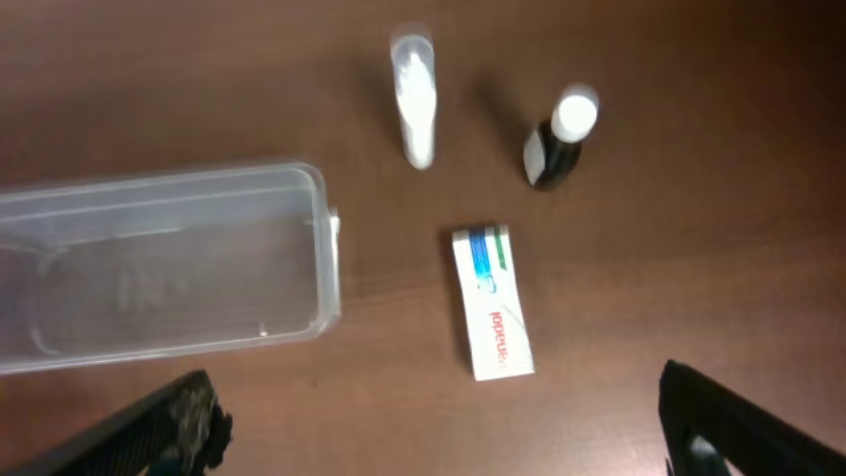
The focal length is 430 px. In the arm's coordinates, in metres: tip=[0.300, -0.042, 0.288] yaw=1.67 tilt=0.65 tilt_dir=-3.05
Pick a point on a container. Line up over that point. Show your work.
Container: pixel (172, 265)
Where the gripper would land: (420, 349)
Offset right in the picture ≈ -0.238 m
Offset up in the picture ≈ 0.076 m
Picture right, in the arm's axes = (cos(yaw), sin(yaw)) = (cos(1.67), sin(1.67)) = (-0.099, 0.995)
Picture up, in the arm's axes = (-sin(yaw), cos(yaw)) = (-0.995, -0.099)
Move = offset right * picture right + offset up * picture up = -0.238 * (-0.099, 0.995) + 0.076 * (-0.995, -0.099) = (-0.052, -0.244) m
New position = tip + move = (0.300, -0.042) + (-0.052, -0.244) = (0.248, -0.286) m
Length of the move = sqrt((-0.052)^2 + (-0.244)^2) = 0.249 m
Lined up before the move (within 0.02 m)? 0.249 >= 0.02, so no
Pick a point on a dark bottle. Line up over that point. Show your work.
Dark bottle: pixel (553, 144)
Where the gripper would land: (420, 349)
Offset right in the picture ≈ 0.108 m
Offset up in the picture ≈ 0.164 m
Picture right, in the arm's axes = (cos(yaw), sin(yaw)) = (cos(1.67), sin(1.67)) = (-0.099, 0.995)
Picture up, in the arm's axes = (-sin(yaw), cos(yaw)) = (-0.995, -0.099)
Move = offset right * picture right + offset up * picture up = 0.108 * (-0.099, 0.995) + 0.164 * (-0.995, -0.099) = (-0.174, 0.091) m
New position = tip + move = (0.300, -0.042) + (-0.174, 0.091) = (0.126, 0.049) m
Length of the move = sqrt((-0.174)^2 + 0.091^2) = 0.196 m
Lined up before the move (within 0.02 m)? 0.196 >= 0.02, so no
